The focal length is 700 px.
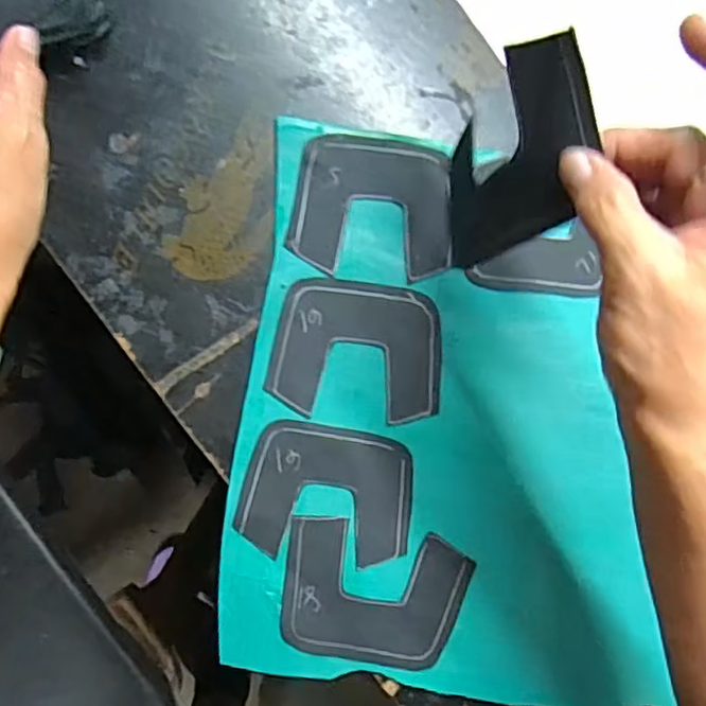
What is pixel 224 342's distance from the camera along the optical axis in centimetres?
39.8

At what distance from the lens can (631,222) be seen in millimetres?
260

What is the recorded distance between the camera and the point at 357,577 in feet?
1.332

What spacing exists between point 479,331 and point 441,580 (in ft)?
0.485

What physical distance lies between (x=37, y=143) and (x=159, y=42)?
123 millimetres

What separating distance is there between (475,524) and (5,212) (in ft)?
0.972

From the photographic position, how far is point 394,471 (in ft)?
1.343

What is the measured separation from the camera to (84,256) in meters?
0.386

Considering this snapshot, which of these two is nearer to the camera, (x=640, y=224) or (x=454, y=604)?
(x=640, y=224)

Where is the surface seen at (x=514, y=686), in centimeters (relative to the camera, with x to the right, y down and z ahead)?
(9.6, 19.7, 41.5)

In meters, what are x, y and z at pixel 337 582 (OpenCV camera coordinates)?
(-0.009, 0.132, 0.405)

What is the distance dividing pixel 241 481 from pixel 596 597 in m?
0.221

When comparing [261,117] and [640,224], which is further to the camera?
[261,117]

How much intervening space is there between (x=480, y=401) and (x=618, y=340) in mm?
160

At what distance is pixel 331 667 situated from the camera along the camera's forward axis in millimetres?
403

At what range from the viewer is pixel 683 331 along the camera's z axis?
249 millimetres

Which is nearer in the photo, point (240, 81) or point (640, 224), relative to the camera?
point (640, 224)

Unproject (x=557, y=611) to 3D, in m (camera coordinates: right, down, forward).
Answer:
(0.122, 0.154, 0.419)

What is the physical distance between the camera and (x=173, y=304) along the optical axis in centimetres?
39.4

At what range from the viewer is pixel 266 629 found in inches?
15.64

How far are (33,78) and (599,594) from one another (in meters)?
0.404
